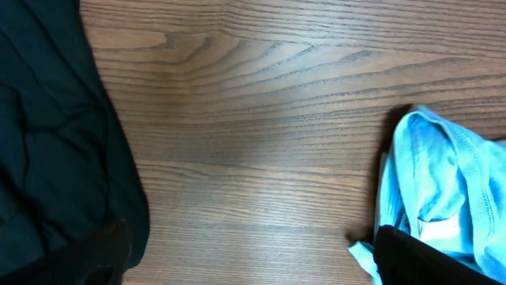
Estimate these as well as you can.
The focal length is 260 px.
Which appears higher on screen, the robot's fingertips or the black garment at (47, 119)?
the black garment at (47, 119)
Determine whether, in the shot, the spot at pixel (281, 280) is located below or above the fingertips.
below
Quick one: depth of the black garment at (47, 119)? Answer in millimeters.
approx. 239 mm
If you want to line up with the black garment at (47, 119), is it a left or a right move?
left
